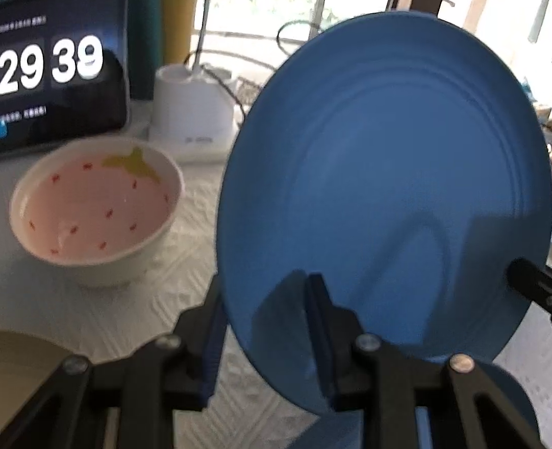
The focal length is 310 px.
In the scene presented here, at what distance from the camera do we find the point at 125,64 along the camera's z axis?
0.895 ft

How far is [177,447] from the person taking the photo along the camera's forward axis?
132 mm

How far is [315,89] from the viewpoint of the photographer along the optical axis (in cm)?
10.3

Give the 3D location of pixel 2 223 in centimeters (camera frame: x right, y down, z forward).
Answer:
(-23.3, 0.4, 19.2)

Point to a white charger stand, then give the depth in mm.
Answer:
(192, 112), 304 mm

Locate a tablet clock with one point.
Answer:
(28,76)

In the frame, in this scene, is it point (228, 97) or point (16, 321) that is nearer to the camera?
point (16, 321)

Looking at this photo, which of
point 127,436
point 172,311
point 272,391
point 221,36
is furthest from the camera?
point 221,36

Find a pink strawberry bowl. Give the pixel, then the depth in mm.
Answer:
(97, 209), 221 mm

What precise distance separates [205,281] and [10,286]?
150 mm

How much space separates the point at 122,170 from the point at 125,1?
20.4cm

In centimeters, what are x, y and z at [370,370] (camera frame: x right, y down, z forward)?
(2.5, 3.8, 7.3)

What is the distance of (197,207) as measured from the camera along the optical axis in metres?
0.261

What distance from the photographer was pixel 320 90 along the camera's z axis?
104 mm

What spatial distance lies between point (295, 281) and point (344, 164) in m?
0.051

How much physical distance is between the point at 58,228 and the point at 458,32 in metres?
0.275

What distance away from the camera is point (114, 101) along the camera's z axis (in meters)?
0.279

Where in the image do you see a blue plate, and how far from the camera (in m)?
(385, 183), 0.131 m

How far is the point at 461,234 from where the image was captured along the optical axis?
0.147 metres

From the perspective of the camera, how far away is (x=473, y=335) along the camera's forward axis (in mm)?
147
